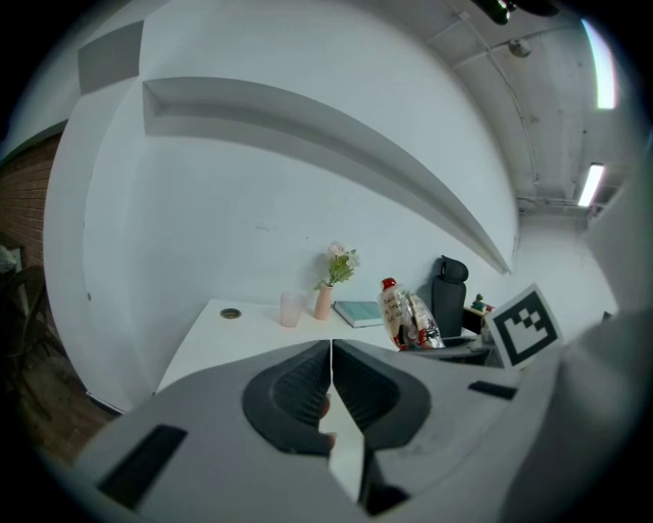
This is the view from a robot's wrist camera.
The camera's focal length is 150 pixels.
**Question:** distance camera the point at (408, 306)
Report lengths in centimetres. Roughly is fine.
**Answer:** about 20 cm

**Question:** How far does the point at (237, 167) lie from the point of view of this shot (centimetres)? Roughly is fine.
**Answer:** about 46 cm

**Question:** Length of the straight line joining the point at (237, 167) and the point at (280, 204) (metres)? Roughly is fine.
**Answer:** about 0.22 m

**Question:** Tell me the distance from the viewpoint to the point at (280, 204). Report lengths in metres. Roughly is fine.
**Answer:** about 0.54 m

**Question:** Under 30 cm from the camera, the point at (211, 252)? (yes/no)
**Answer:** no

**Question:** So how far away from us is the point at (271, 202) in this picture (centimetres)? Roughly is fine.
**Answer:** about 53 cm

